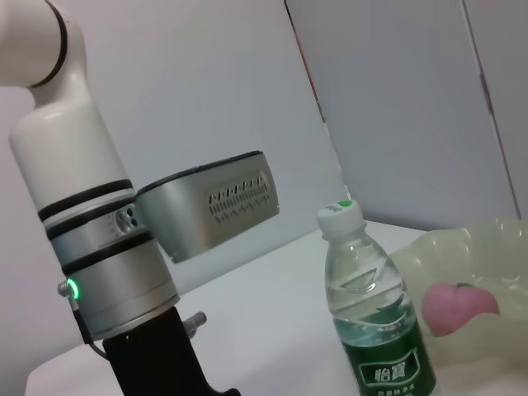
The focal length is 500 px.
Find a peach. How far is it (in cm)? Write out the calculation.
Location: (459, 308)
Endpoints: (423, 317), (486, 290)
Size in pixels = √((486 − 423)² + (317 − 290)²) = 69 px
Real size ≈ 5.9 cm
Distance = focal length × real size / size in pixels = 500 × 5.9 / 69 = 42.8 cm
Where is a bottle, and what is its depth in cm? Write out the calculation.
Location: (375, 322)
Endpoints: (333, 315), (408, 290)
Size in pixels = √((408 − 333)² + (315 − 290)²) = 79 px
Real size ≈ 5.7 cm
Distance = focal length × real size / size in pixels = 500 × 5.7 / 79 = 36.1 cm
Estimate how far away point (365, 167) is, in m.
0.86
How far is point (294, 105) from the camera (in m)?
0.91
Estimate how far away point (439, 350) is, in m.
0.42
